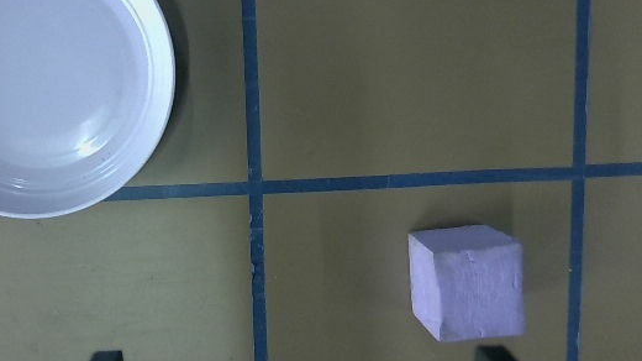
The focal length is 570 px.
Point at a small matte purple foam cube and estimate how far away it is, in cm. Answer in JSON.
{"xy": [464, 268], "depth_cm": 36.7}
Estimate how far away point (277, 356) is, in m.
0.43
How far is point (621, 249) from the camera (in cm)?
42.9
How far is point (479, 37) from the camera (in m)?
0.41
